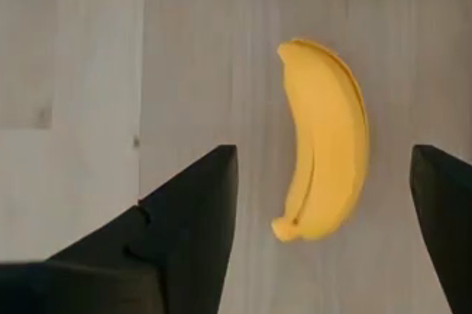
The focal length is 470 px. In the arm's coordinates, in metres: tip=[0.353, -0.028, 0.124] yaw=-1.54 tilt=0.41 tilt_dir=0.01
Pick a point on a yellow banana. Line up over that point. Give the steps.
Yellow banana: pixel (325, 138)
Spot straight below the gripper: (308, 146)
Gap right in the picture ~ 0.007 m
Gap up in the picture ~ 0.003 m
Picture right, in the arm's axes = (cos(yaw), sin(yaw)) = (cos(-1.54), sin(-1.54)) = (0.031, -1.000)
Picture up, in the arm's axes = (-sin(yaw), cos(yaw)) = (1.000, 0.031)
Move = gap right * picture right + gap up * picture up = 0.007 * (0.031, -1.000) + 0.003 * (1.000, 0.031) = (0.003, -0.007) m
Goal = tip + move = (0.353, -0.028) + (0.003, -0.007) = (0.356, -0.035) m
Length of the move = sqrt(0.003**2 + (-0.007)**2) = 0.008 m
Already lined up (within 0.02 m)? 0.008 < 0.02, so yes
